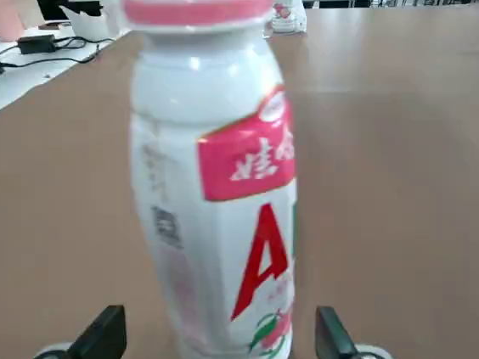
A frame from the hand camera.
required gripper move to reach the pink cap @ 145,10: 1.2 cm left / 10.5 cm up / 6.9 cm back.
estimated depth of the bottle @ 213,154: 8.7 cm.
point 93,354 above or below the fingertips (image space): Below.
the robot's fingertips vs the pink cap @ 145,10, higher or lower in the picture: Lower.
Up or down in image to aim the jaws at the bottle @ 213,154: Up.
